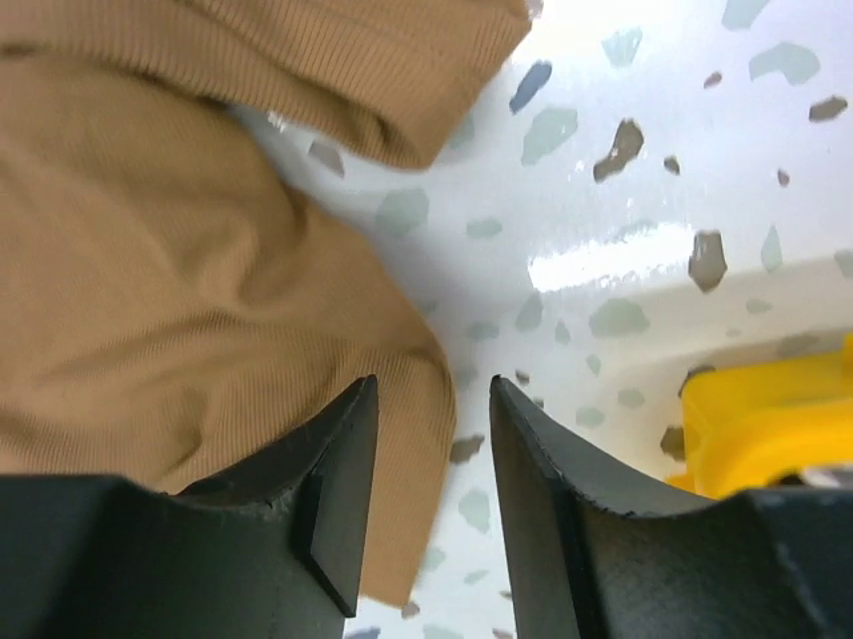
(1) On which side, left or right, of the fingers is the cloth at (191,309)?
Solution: left
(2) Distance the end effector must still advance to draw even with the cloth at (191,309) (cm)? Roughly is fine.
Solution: 4
